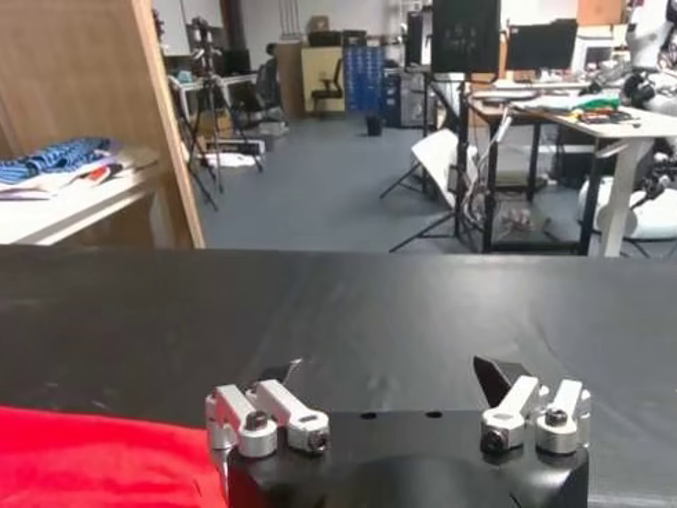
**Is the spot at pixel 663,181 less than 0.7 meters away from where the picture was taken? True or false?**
False.

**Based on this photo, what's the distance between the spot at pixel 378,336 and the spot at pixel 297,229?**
Roughly 2.583 meters.

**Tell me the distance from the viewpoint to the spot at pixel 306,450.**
Roughly 0.145 meters.

